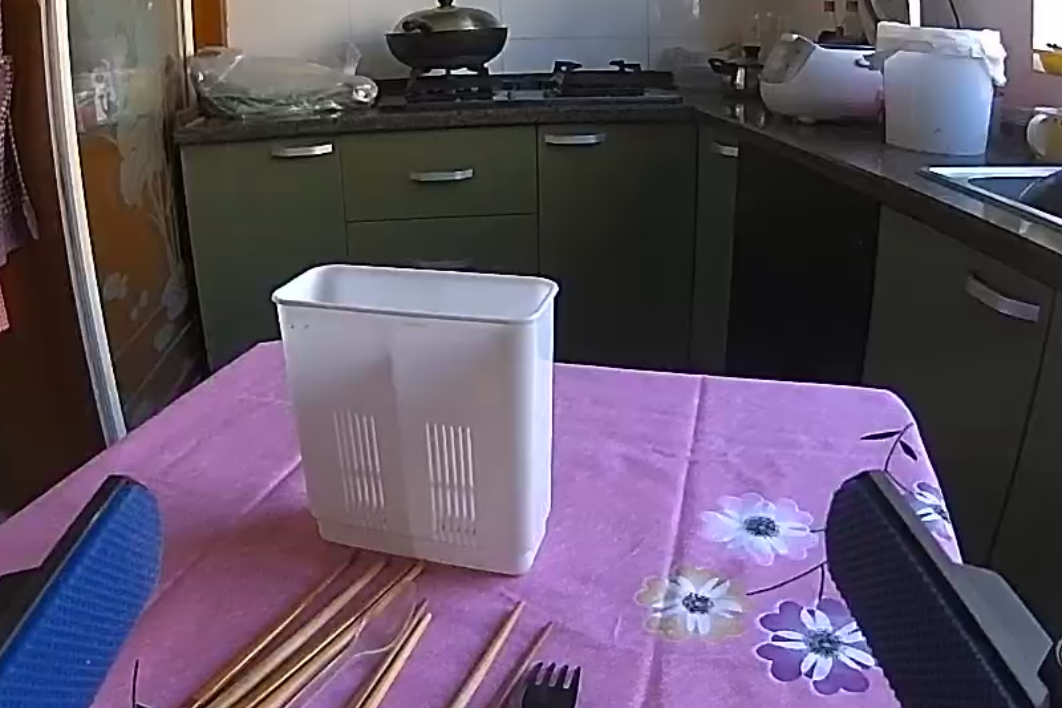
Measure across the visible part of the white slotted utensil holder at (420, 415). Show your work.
Real size: about 16.5 cm
Opposite edges: (407, 557), (415, 270)
Size in the image = sqrt((415 - 407)^2 + (557 - 270)^2) = 287 px
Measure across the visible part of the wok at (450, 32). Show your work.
Real size: about 31.2 cm
Opposite edges: (386, 37), (507, 29)
Size in the image = sqrt((507 - 386)^2 + (37 - 29)^2) = 121 px
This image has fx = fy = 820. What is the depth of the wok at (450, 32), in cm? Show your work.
Distance = focal length * real size / size in the image = 820 * 31.2 / 121 = 211.4 cm
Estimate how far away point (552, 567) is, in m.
0.441
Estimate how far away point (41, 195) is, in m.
1.355
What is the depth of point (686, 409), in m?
0.619
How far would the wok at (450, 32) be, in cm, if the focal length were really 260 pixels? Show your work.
Distance = focal length * real size / size in the image = 260 * 31.2 / 121 = 67.0 cm
